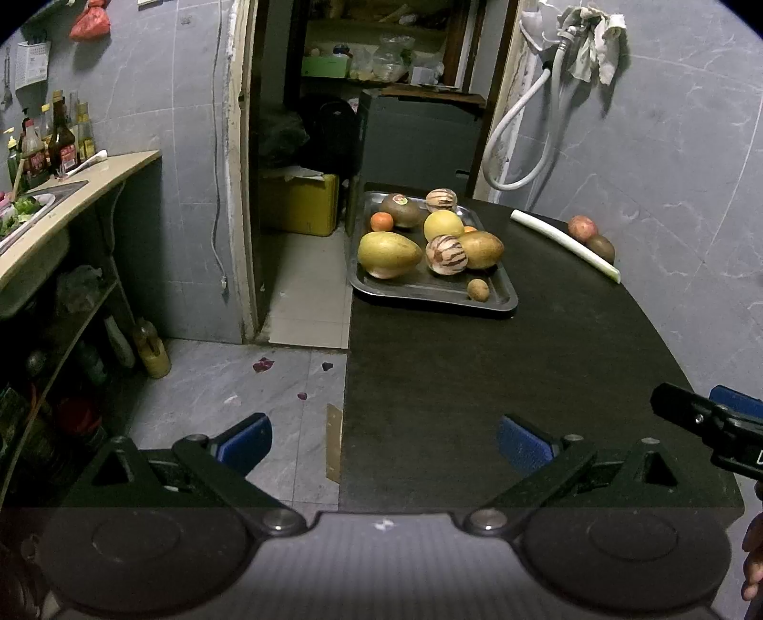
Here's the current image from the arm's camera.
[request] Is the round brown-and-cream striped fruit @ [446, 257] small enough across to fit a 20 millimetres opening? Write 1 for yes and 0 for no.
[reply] 0
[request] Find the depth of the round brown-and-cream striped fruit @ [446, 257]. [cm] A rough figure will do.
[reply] Around 43 centimetres.
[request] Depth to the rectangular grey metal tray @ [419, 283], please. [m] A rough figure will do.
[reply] Around 0.44 metres.
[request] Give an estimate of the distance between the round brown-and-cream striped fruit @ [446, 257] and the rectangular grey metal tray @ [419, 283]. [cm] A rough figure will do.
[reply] Around 5 centimetres.
